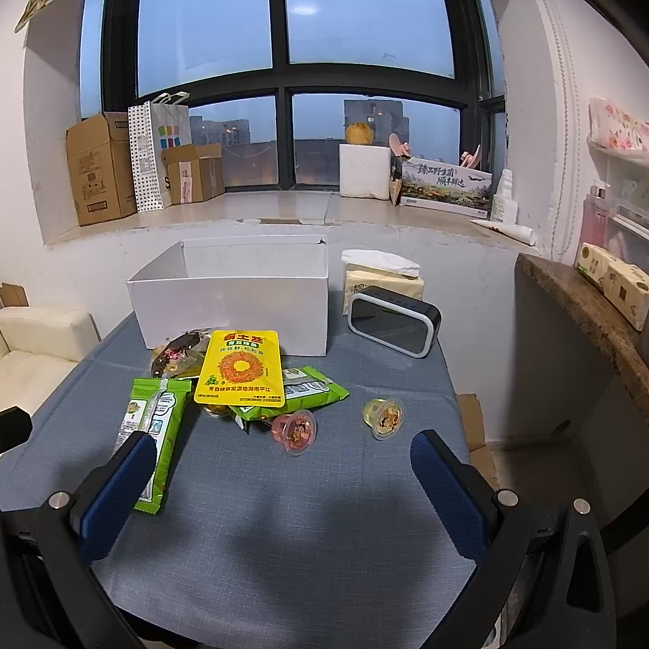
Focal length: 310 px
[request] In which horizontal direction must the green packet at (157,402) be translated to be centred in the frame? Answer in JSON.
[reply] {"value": "right"}
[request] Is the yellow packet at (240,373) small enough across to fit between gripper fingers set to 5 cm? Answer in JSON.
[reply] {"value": false}
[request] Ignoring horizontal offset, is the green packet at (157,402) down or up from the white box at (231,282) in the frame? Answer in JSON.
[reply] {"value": "down"}
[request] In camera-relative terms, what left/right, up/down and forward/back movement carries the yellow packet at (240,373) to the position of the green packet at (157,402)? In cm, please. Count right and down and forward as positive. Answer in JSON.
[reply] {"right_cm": -9.1, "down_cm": 3.2, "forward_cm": -0.7}
